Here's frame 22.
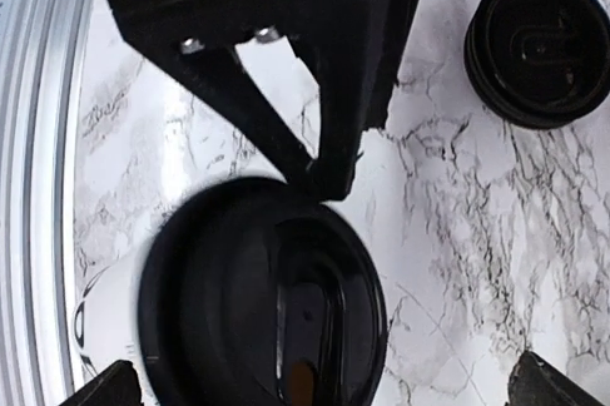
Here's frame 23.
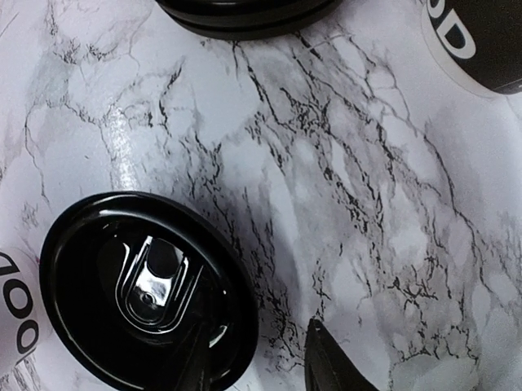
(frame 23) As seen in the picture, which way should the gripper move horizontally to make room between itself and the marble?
left
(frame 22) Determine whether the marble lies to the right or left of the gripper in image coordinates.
right
